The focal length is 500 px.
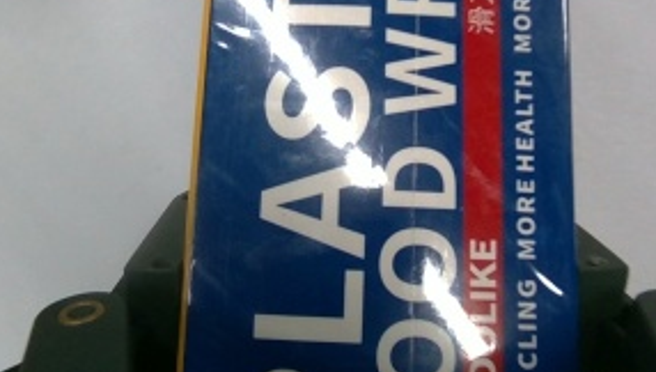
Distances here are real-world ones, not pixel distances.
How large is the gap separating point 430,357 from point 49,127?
0.164 meters

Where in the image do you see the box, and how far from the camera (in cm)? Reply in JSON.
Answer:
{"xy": [379, 102], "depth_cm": 7.6}

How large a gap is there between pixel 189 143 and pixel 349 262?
0.378 feet

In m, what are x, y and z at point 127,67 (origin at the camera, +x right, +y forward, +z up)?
(-0.072, 0.179, 0.042)

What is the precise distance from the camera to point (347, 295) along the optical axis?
71 mm

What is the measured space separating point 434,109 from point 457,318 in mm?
31

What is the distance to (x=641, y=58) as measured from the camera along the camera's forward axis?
16.6 centimetres

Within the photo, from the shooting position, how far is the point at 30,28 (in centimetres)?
18.6

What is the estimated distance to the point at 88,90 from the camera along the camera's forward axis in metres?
0.179

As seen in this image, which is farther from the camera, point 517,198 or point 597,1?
point 597,1

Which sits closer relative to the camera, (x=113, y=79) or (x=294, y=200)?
(x=294, y=200)

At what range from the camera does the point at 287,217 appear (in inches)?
2.89

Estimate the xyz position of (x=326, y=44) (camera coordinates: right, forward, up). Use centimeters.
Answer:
(0.0, 7.8, 2.2)

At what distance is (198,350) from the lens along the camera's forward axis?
71 mm

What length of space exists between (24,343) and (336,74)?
15.3 cm

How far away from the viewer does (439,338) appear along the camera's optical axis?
6.9cm

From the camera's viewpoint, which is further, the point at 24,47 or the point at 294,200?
the point at 24,47

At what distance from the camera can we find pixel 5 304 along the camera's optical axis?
16.8cm
